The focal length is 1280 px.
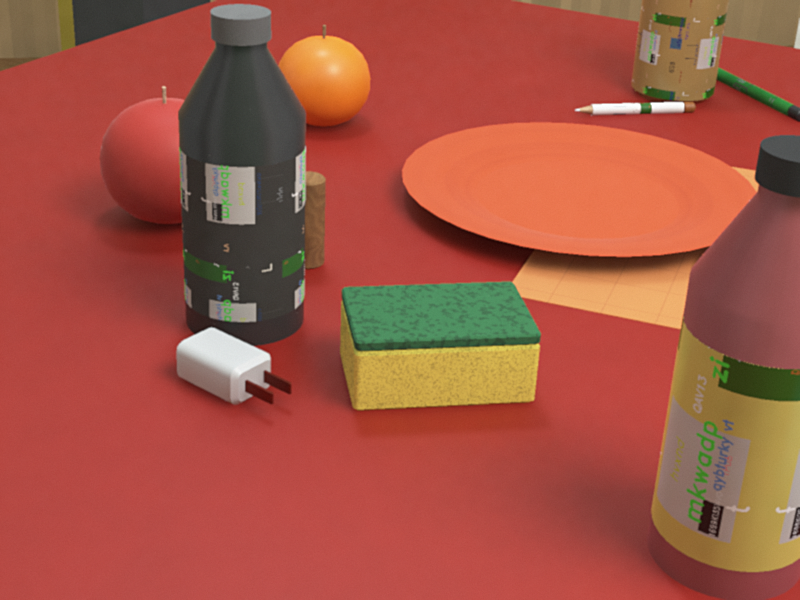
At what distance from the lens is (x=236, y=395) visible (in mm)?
624

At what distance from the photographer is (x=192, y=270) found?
2.213ft

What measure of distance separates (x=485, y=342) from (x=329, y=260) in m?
0.188

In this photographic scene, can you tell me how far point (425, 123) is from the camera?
1017 mm

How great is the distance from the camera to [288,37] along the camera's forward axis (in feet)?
4.012

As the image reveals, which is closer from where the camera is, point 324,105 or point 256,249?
point 256,249

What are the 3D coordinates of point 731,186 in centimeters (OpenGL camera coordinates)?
(22.9, 7.9, -88.3)

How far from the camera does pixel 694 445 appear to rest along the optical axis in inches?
19.50

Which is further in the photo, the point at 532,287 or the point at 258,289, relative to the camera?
the point at 532,287

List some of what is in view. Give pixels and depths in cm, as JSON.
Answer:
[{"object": "bottle", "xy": [243, 186], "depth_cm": 64.1}, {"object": "plate", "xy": [577, 188], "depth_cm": 89.4}]

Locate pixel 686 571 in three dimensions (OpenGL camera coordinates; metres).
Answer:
(0.116, -0.110, -0.517)

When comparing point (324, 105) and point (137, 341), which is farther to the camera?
point (324, 105)

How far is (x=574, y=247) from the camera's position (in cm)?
78.1

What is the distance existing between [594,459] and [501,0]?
0.886 meters

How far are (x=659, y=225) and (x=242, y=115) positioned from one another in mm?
330

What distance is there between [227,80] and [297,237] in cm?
9.3

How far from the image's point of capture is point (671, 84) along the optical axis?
1.073m

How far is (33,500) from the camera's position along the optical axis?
55.3cm
